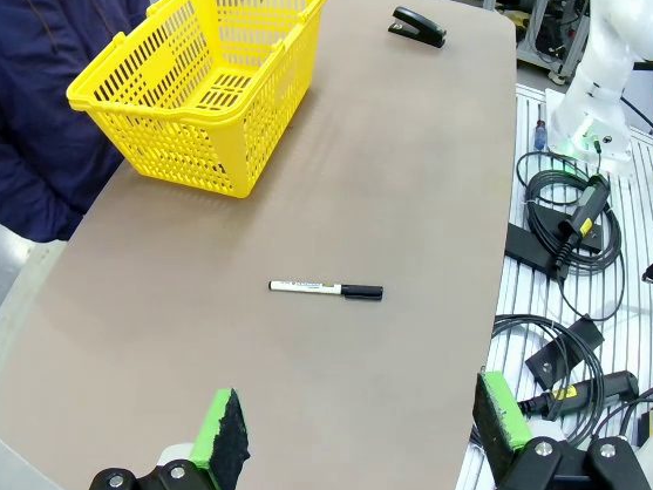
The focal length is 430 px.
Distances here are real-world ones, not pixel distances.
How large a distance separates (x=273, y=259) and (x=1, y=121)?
0.52m

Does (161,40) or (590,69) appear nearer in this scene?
(161,40)

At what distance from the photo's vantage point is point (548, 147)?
32.59 inches

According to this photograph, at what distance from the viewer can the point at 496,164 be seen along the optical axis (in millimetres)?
615

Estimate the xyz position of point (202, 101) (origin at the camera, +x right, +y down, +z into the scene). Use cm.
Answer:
(-21.7, -25.3, 69.4)

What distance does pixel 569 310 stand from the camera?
64.1cm

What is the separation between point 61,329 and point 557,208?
2.868 feet

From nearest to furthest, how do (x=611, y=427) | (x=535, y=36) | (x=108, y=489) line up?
(x=108, y=489) → (x=611, y=427) → (x=535, y=36)

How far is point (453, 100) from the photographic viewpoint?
0.69m

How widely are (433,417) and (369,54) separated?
0.65 metres

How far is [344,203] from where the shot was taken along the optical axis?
578mm

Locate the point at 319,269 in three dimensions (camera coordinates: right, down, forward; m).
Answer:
(-0.009, 0.030, 0.527)

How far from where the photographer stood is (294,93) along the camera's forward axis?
2.030 ft

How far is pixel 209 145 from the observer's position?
0.47 meters

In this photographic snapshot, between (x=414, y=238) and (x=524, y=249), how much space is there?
0.27m

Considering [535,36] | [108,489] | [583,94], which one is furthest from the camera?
[535,36]

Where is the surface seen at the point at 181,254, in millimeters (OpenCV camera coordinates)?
(-193, 12, 541)

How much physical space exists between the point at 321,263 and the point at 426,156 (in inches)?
9.45

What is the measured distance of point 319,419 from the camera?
431mm

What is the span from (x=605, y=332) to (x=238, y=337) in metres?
0.60

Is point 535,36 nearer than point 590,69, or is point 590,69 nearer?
point 590,69

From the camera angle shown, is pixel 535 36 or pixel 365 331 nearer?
pixel 365 331

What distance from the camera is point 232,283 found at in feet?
1.70
